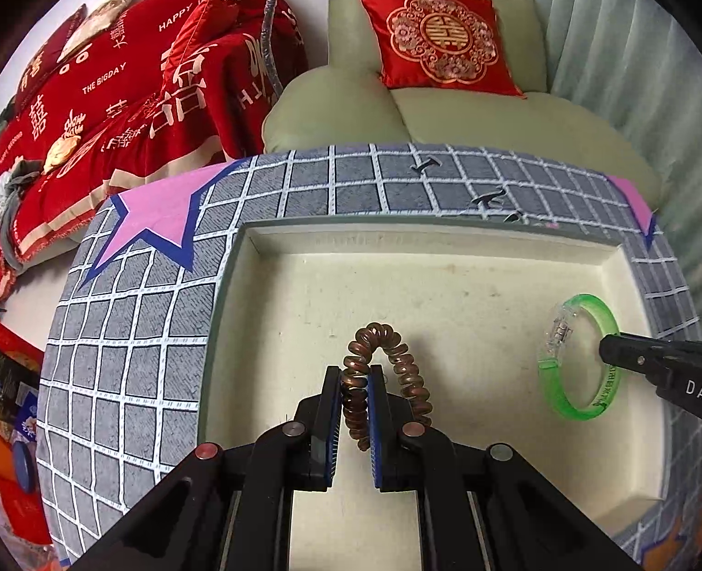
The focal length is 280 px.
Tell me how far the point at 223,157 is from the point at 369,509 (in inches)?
28.94

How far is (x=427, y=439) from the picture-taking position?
6.6 cm

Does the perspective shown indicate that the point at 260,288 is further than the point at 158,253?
No

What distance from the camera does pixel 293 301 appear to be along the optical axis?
17.1 centimetres

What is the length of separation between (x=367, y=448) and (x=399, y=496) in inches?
1.41

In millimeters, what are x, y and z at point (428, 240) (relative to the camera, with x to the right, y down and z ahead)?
(49, -29, 173)

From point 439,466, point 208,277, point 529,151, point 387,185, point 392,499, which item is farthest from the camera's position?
point 529,151

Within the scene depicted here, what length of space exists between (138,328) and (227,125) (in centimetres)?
53.8

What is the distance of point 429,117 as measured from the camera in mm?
486

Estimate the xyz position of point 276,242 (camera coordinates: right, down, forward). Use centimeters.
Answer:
(-4.8, -2.8, 17.7)

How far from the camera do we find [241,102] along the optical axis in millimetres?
494

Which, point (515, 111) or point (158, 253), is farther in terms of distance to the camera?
point (515, 111)

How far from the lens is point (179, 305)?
177 mm

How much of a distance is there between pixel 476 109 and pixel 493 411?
2.091 ft

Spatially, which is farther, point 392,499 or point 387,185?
point 387,185

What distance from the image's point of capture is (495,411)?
0.431ft

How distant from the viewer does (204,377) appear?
0.119 metres

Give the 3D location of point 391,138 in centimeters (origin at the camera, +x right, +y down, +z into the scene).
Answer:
(6.2, -23.1, 40.0)

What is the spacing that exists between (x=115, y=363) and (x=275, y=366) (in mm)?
139

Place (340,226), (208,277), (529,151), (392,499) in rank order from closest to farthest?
(392,499) < (340,226) < (208,277) < (529,151)

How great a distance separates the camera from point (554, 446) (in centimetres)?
11.6

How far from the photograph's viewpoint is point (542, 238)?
16.1 cm

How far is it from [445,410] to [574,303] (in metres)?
0.110
